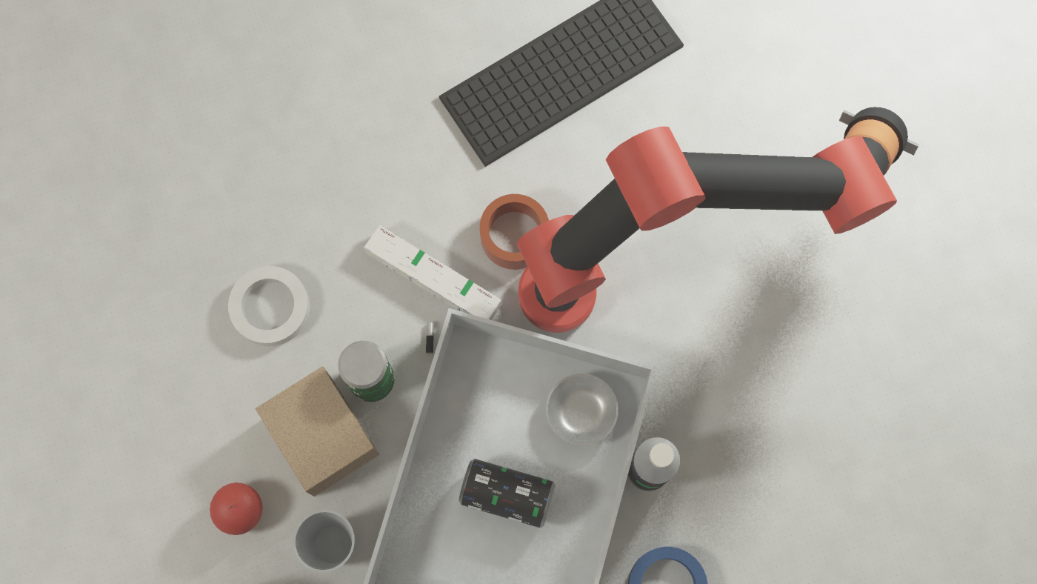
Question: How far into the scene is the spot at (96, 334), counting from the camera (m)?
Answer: 1.89 metres

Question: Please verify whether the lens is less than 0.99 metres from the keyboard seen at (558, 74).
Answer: no

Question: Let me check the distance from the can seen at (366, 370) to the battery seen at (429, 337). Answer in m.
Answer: 0.15 metres

